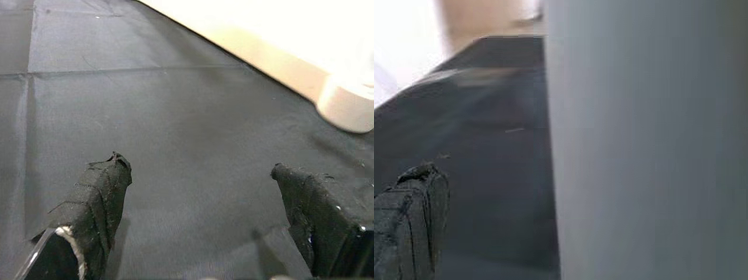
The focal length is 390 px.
Q1. in the picture how much farther away point x=440, y=219 is than point x=649, y=56
Use meters. Answer in JSON.
A1. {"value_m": 0.044}

Q2. in the picture how much farther away point x=418, y=137 is than point x=445, y=210
Use meters. Answer in JSON.
A2. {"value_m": 0.298}

Q3. in the picture how much farther away point x=419, y=133 is than point x=735, y=175
Use meters. Answer in JSON.
A3. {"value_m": 0.356}

Q4. Please verify whether the lens is less than 0.018 m from point x=745, y=90. Answer in JSON.
A4. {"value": false}

